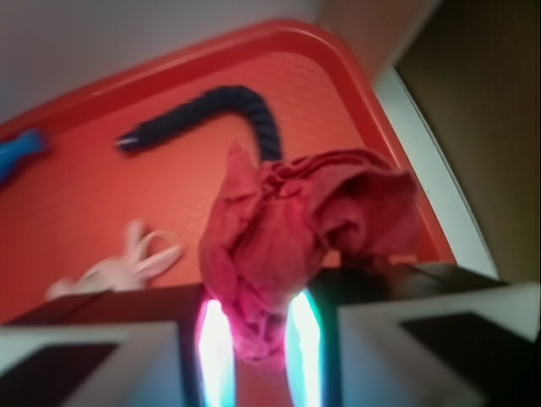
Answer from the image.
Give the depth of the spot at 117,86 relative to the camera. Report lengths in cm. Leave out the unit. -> 20.2
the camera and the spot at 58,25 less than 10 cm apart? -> No.
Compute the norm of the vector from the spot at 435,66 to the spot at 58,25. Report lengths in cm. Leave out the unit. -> 25.8
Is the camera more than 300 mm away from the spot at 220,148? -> No.
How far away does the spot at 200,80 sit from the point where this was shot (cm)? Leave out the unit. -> 21.5
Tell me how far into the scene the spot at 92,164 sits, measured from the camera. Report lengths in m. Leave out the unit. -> 0.200
